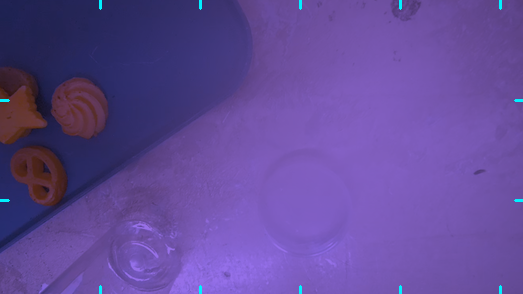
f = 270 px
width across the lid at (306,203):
6.7 centimeters.
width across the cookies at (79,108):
3.8 centimeters.
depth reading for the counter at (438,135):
18.1 centimeters.
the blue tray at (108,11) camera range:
19.1 centimeters.
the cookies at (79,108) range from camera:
19.1 centimeters.
